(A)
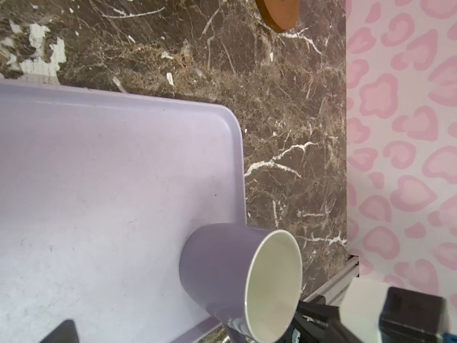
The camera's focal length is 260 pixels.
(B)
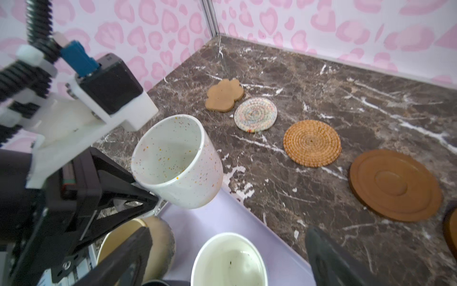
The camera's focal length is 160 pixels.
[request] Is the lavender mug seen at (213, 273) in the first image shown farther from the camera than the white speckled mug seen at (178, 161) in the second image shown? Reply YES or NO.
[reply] NO
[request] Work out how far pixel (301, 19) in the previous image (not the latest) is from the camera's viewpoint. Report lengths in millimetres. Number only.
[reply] 449
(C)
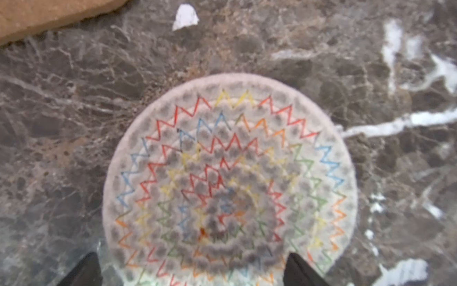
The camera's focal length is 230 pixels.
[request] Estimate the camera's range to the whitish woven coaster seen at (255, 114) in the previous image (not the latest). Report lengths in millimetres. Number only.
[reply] 405
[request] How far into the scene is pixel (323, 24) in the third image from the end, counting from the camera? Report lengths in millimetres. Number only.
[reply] 517
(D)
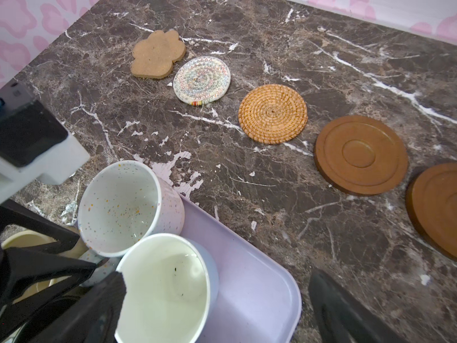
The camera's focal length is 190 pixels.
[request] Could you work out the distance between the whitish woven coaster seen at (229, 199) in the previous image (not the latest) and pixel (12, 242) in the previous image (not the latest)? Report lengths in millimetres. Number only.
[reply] 99
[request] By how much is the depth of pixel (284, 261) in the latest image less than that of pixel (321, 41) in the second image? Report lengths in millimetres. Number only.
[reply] 219
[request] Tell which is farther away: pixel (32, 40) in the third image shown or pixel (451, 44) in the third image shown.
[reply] pixel (451, 44) in the third image shown
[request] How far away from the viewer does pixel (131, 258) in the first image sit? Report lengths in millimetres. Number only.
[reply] 207
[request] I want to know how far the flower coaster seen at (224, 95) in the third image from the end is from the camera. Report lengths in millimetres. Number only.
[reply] 471
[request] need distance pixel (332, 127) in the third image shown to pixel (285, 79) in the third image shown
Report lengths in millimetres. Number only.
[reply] 26
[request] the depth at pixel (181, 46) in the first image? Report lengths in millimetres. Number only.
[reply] 259
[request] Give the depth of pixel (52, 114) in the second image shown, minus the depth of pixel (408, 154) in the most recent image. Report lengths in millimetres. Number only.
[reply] -170
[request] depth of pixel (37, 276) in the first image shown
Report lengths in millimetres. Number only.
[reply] 155
